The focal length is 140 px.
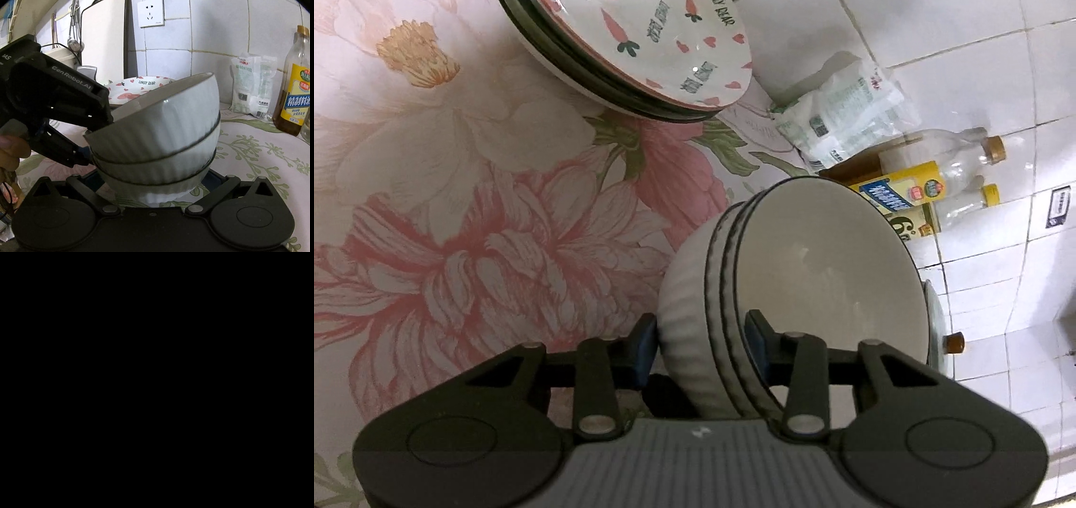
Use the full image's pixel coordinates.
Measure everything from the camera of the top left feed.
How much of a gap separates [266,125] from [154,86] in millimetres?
305

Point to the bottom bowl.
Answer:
(161, 194)

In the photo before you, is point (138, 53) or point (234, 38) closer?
point (234, 38)

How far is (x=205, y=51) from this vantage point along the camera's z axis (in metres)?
0.315

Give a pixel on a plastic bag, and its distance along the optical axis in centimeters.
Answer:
(250, 87), 25.9 centimeters

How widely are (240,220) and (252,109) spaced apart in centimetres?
31.4

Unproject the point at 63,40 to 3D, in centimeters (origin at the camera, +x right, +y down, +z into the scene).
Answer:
(-52.5, -55.2, 59.7)

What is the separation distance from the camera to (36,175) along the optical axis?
0.595ft

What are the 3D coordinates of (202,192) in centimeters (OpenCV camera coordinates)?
(6.0, 6.9, 15.7)

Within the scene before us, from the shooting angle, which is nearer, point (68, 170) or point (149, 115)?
point (149, 115)

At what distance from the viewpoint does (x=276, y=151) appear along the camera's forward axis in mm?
193

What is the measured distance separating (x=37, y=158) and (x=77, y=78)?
9.23 inches

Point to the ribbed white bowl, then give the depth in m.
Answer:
[161,116], 0.064 m

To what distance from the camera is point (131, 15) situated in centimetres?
34.8

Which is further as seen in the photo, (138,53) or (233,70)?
(138,53)

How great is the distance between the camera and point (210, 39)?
0.289m

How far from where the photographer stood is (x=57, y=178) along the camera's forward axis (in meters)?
0.180

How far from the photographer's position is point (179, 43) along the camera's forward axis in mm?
339

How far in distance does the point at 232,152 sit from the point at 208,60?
0.253 meters

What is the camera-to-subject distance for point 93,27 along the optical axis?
415mm

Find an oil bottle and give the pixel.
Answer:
(294,83)
